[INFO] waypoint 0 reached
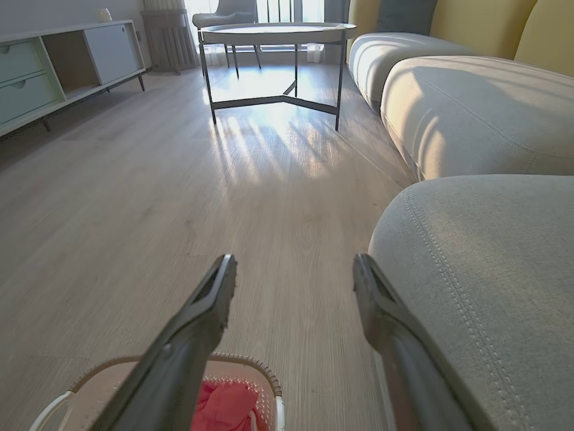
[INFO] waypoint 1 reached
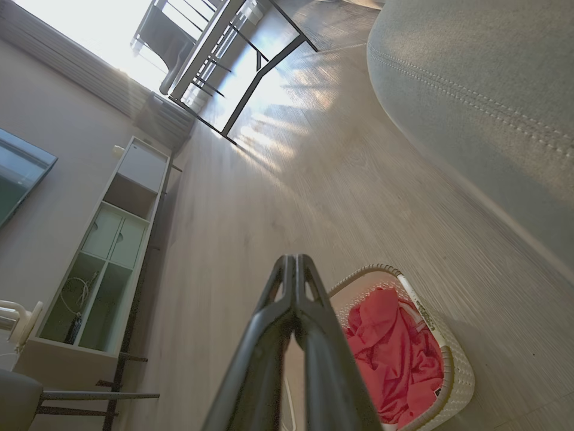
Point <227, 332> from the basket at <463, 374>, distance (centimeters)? 78.7 centimetres
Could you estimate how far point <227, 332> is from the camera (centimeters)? 98.5 centimetres
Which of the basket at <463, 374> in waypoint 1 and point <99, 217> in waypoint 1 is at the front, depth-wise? the basket at <463, 374> in waypoint 1
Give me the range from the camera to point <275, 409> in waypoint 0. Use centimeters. 35.4 centimetres
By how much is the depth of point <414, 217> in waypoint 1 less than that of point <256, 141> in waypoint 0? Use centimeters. 84.0 centimetres
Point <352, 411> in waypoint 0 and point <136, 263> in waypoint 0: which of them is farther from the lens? point <136, 263> in waypoint 0
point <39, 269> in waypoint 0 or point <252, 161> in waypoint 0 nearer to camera point <39, 269> in waypoint 0
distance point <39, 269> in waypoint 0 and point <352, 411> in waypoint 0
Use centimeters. 85.6 centimetres
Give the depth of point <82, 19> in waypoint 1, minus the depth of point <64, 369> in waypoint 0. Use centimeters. 257.6 centimetres
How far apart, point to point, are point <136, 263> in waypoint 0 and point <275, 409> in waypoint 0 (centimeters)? 59.4 centimetres
